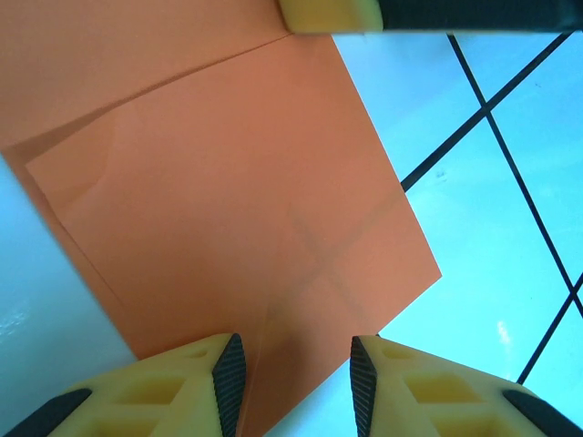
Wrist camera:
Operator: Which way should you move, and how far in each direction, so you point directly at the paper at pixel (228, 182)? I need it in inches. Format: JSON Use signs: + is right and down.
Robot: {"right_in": -0.7, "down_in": -1.5}
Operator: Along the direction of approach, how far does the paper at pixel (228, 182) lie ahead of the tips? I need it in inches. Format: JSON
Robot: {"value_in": 0.9}
